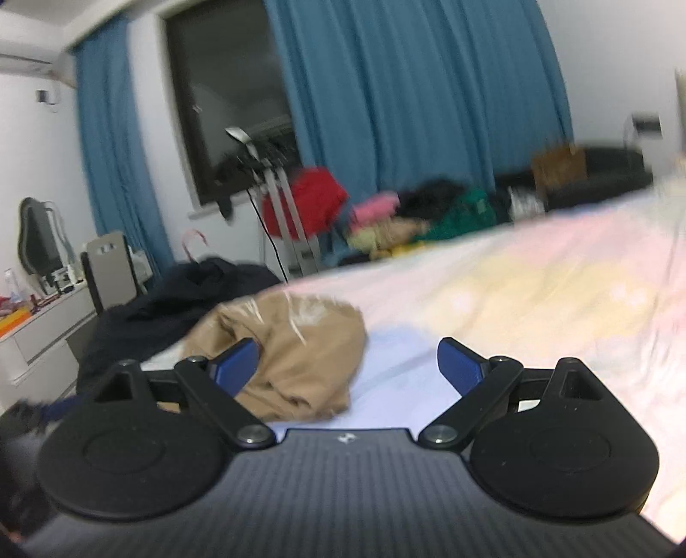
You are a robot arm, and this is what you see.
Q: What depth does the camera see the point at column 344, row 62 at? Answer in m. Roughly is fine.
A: 1.36 metres.
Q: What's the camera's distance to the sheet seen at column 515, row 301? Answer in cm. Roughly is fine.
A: It's about 44 centimetres away.
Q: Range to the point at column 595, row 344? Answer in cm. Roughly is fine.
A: Approximately 31 centimetres.
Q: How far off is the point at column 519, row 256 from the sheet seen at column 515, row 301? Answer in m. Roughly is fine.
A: 0.13 metres or so.
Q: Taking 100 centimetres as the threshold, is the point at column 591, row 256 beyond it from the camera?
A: no
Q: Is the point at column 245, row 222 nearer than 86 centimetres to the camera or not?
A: no
